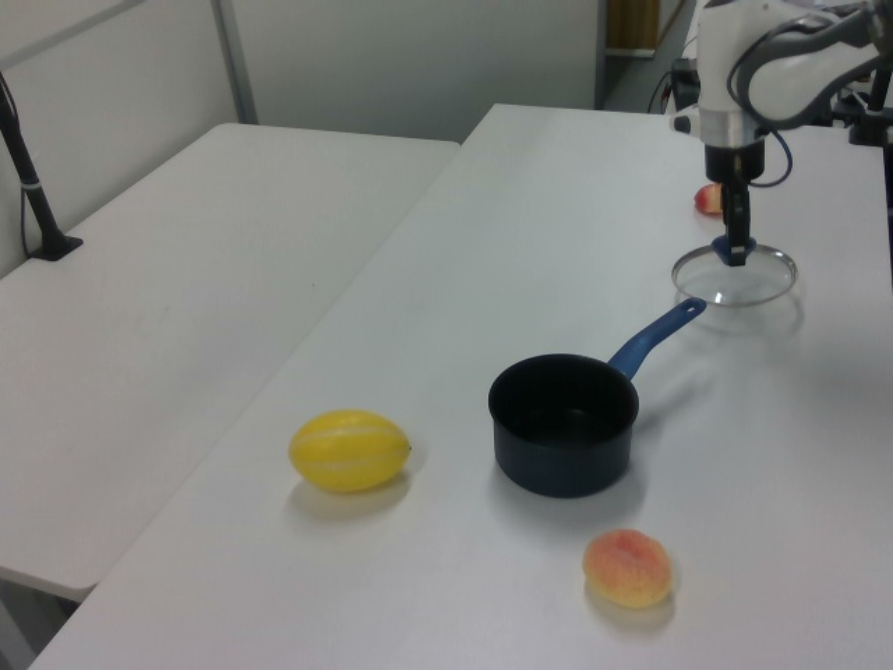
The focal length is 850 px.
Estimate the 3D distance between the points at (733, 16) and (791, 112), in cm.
15.1
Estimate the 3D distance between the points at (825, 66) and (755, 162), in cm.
21.2
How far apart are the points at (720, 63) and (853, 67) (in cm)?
17.5
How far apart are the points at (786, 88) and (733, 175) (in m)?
0.20
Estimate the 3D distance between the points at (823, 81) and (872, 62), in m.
0.05
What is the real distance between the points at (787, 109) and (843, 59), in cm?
7.3
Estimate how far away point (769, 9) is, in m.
1.00
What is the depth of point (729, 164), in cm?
110.7
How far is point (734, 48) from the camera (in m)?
1.02
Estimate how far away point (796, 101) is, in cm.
92.9
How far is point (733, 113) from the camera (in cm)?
106.2
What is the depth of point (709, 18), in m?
1.02
